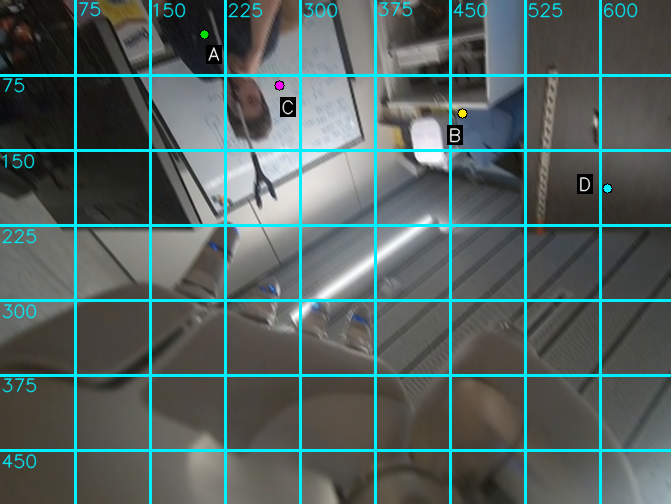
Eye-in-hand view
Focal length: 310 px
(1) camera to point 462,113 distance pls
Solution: From where the picture was taken, point 462,113 is about 4.1 ft away.
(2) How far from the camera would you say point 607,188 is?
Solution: Point 607,188 has a depth from the camera of 2.8 ft.
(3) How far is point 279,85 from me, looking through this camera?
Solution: The estimated depth of point 279,85 from the camera is 5.7 ft.
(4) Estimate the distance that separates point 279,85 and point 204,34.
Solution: A straight line from point 279,85 to point 204,34 would be 1.4 ft long.
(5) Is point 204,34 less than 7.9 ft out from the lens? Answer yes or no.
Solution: yes
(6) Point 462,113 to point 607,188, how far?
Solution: The actual distance between point 462,113 and point 607,188 is close to 2.0 ft.
